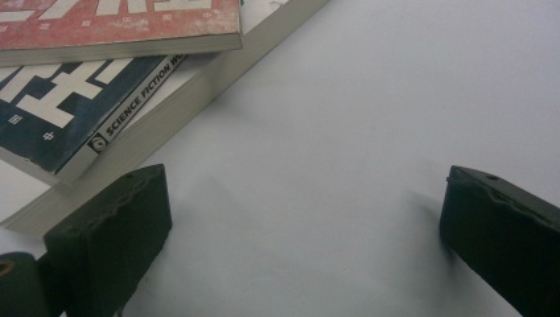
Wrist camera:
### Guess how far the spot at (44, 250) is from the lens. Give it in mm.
89

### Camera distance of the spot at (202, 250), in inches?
3.7

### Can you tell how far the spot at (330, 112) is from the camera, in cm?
11.9

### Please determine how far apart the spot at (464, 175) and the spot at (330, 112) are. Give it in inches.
2.2

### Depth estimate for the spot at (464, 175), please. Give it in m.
0.077

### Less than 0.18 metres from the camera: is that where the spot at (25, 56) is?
yep

